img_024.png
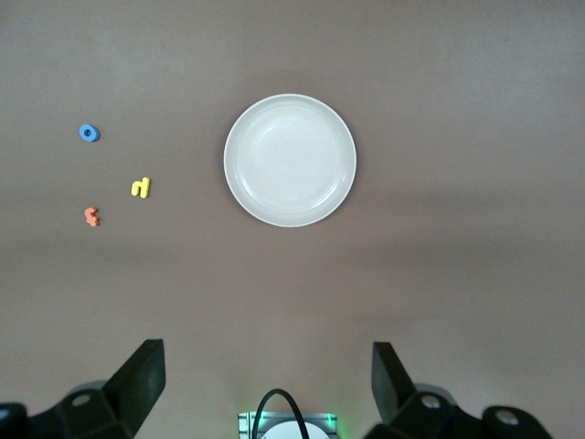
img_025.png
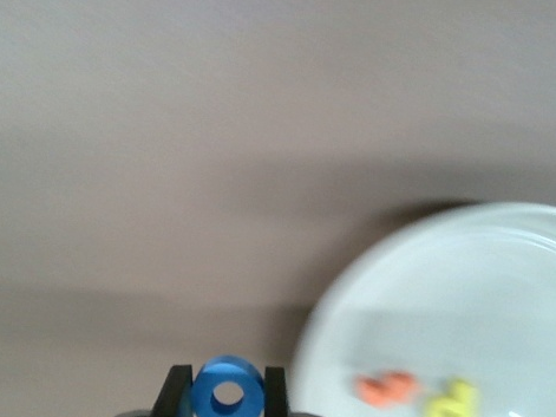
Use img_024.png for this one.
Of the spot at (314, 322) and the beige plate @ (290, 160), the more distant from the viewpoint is the spot at (314, 322).
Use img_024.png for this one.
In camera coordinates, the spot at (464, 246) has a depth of 0.59 m.
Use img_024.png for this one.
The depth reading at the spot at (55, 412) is 0.10 m.
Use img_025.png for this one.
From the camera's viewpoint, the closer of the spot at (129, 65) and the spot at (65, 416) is the spot at (129, 65).
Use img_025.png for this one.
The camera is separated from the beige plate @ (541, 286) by 0.24 m.
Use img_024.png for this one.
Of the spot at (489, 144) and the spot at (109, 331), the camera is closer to the spot at (489, 144).
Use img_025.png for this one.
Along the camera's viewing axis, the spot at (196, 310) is 0.24 m out.
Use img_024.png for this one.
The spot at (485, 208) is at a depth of 0.57 m.
